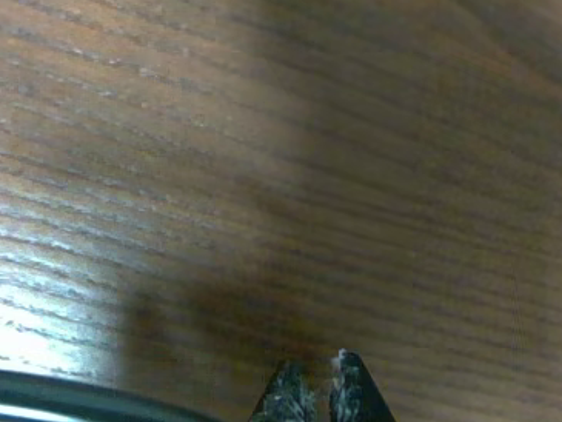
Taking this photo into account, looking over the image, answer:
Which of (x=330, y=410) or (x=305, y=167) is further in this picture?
(x=305, y=167)

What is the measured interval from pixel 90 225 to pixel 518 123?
9.5 cm

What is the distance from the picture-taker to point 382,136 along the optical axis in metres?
0.11

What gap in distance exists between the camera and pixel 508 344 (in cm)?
11.1

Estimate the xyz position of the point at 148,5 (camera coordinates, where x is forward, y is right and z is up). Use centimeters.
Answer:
(9.9, -2.5, 4.0)

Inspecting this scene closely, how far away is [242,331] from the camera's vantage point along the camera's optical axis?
0.10 m

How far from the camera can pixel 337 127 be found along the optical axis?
10.5cm

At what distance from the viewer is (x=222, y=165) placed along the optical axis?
0.330 ft

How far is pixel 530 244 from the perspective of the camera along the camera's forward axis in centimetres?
11.3

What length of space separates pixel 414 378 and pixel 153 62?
0.278 feet

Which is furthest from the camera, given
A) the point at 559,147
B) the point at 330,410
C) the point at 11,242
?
the point at 559,147

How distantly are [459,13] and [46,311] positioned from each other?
106 millimetres

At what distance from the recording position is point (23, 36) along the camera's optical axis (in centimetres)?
9.5

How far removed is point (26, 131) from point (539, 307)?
0.12 metres

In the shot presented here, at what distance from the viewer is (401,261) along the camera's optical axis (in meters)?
0.11

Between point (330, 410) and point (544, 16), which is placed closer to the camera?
point (330, 410)

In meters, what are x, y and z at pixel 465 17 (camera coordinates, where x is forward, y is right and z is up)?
(0.111, 0.042, 0.043)

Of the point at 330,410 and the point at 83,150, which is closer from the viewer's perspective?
the point at 330,410

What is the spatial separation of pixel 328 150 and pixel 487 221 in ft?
0.13

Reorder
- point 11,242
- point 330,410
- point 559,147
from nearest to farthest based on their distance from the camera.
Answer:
point 330,410, point 11,242, point 559,147

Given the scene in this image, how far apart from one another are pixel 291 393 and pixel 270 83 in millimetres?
60

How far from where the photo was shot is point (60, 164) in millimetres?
95

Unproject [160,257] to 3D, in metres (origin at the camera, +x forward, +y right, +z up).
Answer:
(0.098, -0.023, -0.009)
